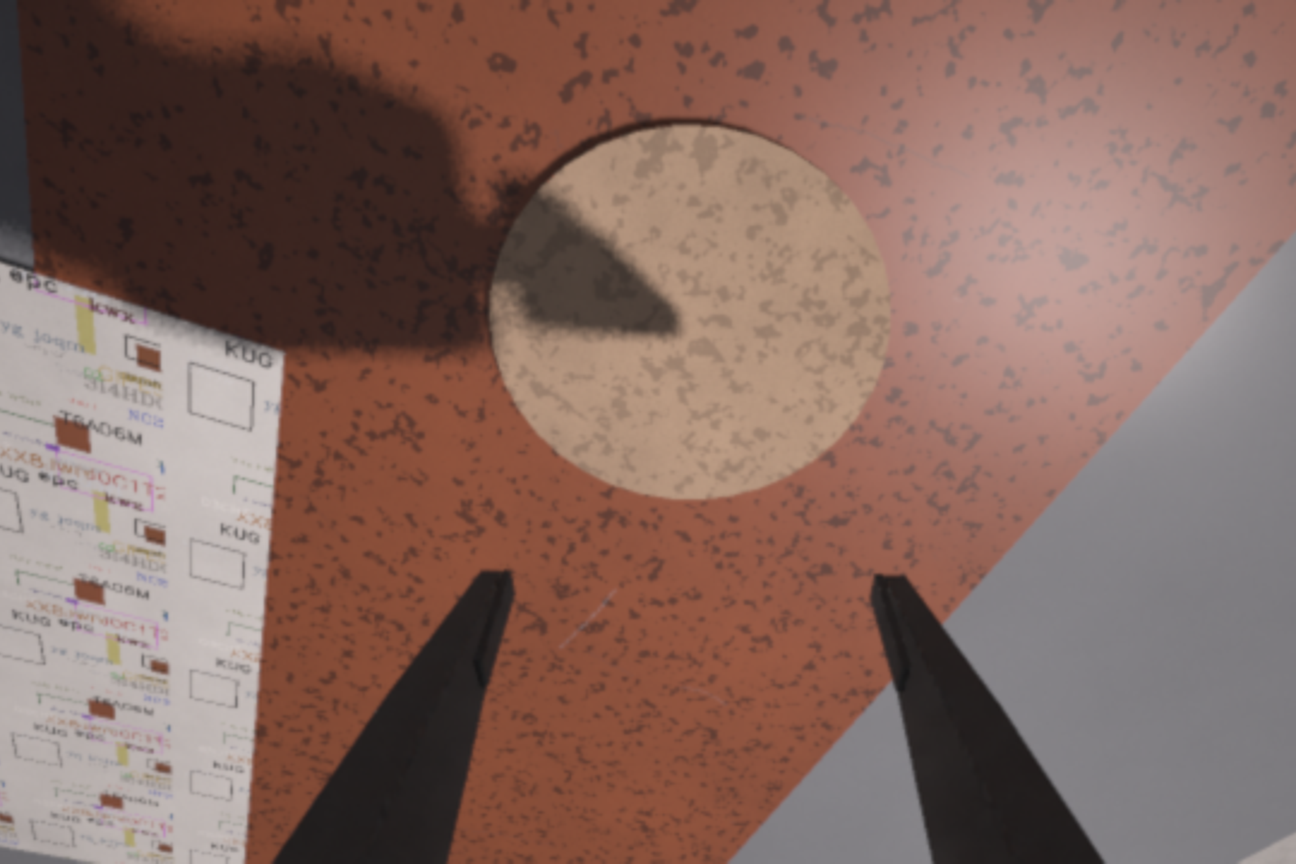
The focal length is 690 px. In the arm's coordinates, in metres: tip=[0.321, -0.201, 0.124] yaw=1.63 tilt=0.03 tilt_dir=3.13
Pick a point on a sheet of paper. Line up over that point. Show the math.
Sheet of paper: pixel (87, 567)
Going straight down, the gripper lands at: (693, 393)
Offset right in the image ≈ -0.191 m
Offset up in the image ≈ -0.067 m
Image right, in the arm's axes = (cos(yaw), sin(yaw)) = (cos(1.63), sin(1.63)) = (-0.059, 0.998)
Image up, in the arm's axes = (-sin(yaw), cos(yaw)) = (-0.998, -0.059)
Move = offset right × image right + offset up × image up = -0.191 × (-0.059, 0.998) + (-0.067) × (-0.998, -0.059) = (0.078, -0.187) m
Target = tip + move = (0.321, -0.201) + (0.078, -0.187) = (0.399, -0.388) m
Length of the move = √(0.078² + (-0.187)²) = 0.203 m
Already lined up (within 0.02 m)? 0.203 ≥ 0.02, so no
